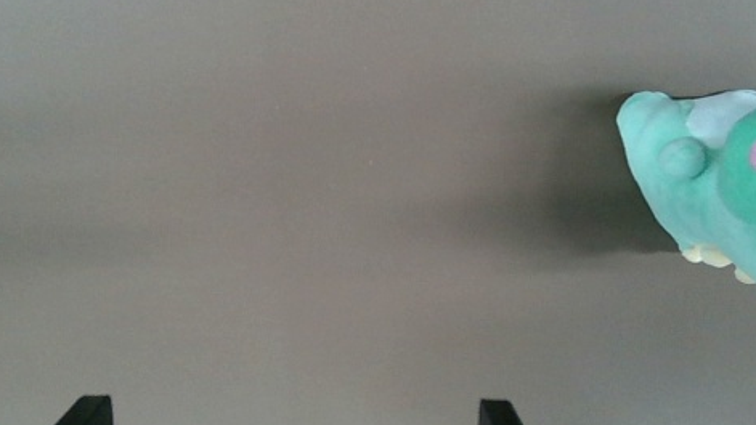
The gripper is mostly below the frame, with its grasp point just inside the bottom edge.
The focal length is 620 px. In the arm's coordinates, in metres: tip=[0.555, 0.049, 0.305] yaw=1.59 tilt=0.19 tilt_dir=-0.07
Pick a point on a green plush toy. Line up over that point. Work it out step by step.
Green plush toy: pixel (743, 170)
Going straight down, the gripper lands at: (330, 141)
Error right in the image: about 0.218 m
Error up in the image: about 0.016 m (as if seen from straight overhead; perspective puts the point's pixel below the landing spot)
Image right, in the arm's axes = (cos(yaw), sin(yaw)) = (cos(1.59), sin(1.59)) = (-0.019, 1.000)
Image up, in the arm's axes = (-sin(yaw), cos(yaw)) = (-1.000, -0.019)
Move = error right * image right + error up * image up = 0.218 * (-0.019, 1.000) + 0.016 * (-1.000, -0.019) = (-0.020, 0.218) m
New position = tip + move = (0.555, 0.049) + (-0.020, 0.218) = (0.535, 0.267) m
Length of the move = sqrt((-0.020)^2 + 0.218^2) = 0.219 m
Lined up already (within 0.02 m)? 0.219 >= 0.02, so no
